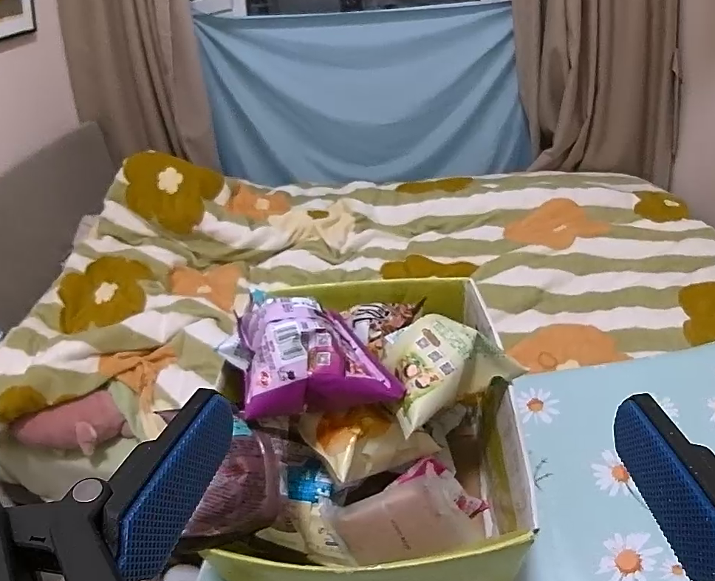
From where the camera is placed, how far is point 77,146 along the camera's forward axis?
4.277 ft

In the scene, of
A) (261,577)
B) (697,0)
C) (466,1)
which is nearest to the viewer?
(261,577)

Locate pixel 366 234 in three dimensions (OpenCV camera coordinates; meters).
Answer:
(0.024, -0.148, 1.203)

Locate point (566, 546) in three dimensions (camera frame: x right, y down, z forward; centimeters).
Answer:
(18.0, 24.0, 33.8)

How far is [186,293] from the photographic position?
110.7cm

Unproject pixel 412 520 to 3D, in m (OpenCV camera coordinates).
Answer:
(0.036, 0.174, 0.310)

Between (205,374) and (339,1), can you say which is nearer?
(205,374)

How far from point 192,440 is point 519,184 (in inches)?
53.51

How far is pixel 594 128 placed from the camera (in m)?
1.343

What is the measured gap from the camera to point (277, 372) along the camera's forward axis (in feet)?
1.027

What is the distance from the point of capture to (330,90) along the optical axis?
1.548 metres

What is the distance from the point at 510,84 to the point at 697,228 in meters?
0.865

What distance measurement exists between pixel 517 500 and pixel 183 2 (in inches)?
61.55

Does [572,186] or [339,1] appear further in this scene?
[339,1]

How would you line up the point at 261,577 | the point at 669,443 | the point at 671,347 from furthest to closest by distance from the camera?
the point at 671,347 → the point at 261,577 → the point at 669,443

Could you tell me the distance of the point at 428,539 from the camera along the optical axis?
30.6 cm

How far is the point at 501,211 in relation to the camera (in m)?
1.194

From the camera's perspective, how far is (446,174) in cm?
171.6

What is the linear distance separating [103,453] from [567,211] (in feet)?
4.143

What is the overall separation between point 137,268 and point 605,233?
1.218 m

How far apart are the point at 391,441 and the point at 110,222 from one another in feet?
3.833

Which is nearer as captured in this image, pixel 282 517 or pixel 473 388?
pixel 282 517

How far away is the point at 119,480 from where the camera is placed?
3.03 inches
